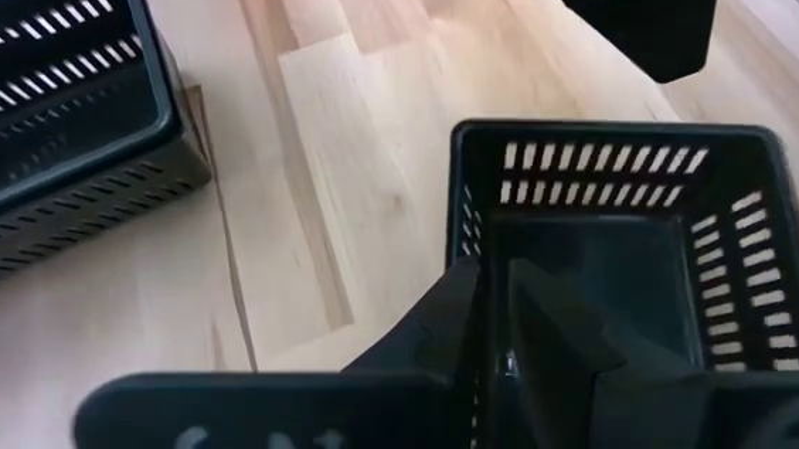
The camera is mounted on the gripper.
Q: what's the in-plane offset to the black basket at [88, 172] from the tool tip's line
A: Left: 16.3 centimetres, up: 0.1 centimetres
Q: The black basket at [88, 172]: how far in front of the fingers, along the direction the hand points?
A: 8.5 centimetres
